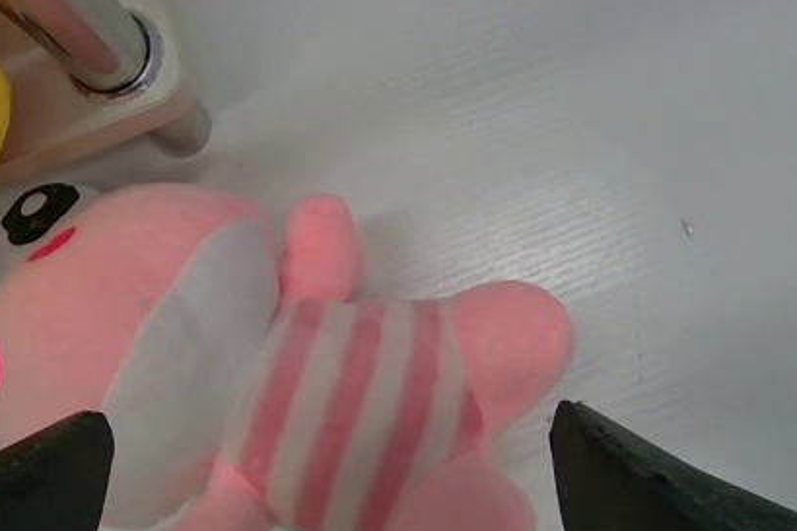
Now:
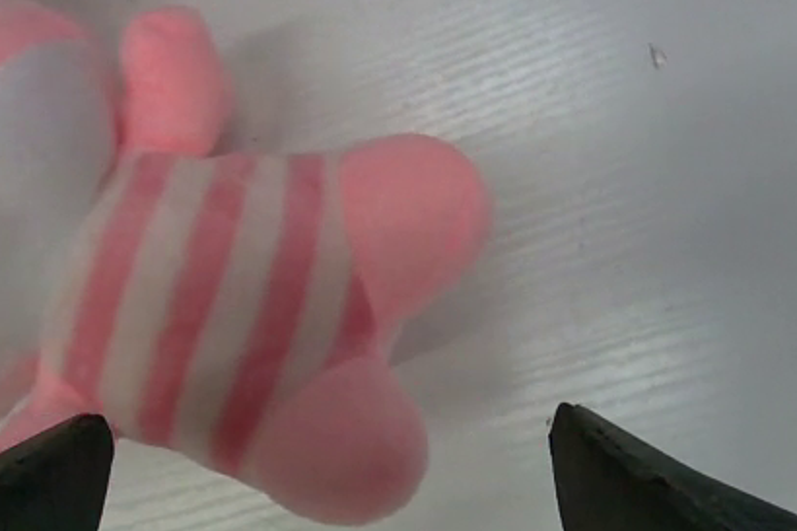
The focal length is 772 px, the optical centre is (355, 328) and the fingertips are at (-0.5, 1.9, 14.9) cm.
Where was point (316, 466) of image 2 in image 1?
out of view
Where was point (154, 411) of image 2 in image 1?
[310, 497]
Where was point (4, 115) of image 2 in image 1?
[213, 267]
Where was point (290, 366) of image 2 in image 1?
[420, 458]
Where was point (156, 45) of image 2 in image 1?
[313, 221]
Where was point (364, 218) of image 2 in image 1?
[474, 342]
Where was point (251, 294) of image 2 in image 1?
[390, 400]
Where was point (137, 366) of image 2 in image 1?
[299, 458]
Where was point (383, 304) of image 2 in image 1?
[491, 409]
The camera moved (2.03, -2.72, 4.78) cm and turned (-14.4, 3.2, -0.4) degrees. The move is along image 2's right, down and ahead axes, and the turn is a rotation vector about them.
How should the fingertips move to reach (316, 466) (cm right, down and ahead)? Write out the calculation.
In image 1: out of view, so can't triangulate
Depth by eye ≈ 17.0 cm
Right of the camera = (x - centre x) * depth / focal length = (316 - 355) * 17.0 / 772 = -0.9 cm
Down from the camera = (y - centre y) * depth / focal length = (466 - 328) * 17.0 / 772 = 3.0 cm
Offset = (right, down, depth) - fingertips = (-0.9, 3.0, 17.0) - (-0.5, 1.9, 14.9) = (-0.4, 1.1, 2.1) cm
Between the fingers? no
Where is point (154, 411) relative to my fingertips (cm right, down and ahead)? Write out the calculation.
In image 1: (310, 497)
Lens distortion: small
Corrected for the turn = (310, 497) rotated by (14.4, -3.2, 0.4) degrees = (267, 300)
Parallax in x = 267 - 154 = 113 px
Pixels from centre = 267 - 355 = -88 px
Depth = (focal length * move right - pixels from centre * move ahead) / parallax = (772 * 2.03 - (-88) * 4.78) / 113 = (1567.16 - (-420.64)) / 113 = 1987.8 / 113 = 17.6 cm
Right of the camera = (x - centre x) * depth / focal length = (154 - 355) * 17.6 / 772 = -4.6 cm
Down from the camera = (y - centre y) * depth / focal length = (411 - 328) * 17.6 / 772 = 1.9 cm
Offset = (right, down, depth) - fingertips = (-4.6, 1.9, 17.6) - (-0.5, 1.9, 14.9) = (-4.1, 0.0, 2.7) cm
Between the fingers? no
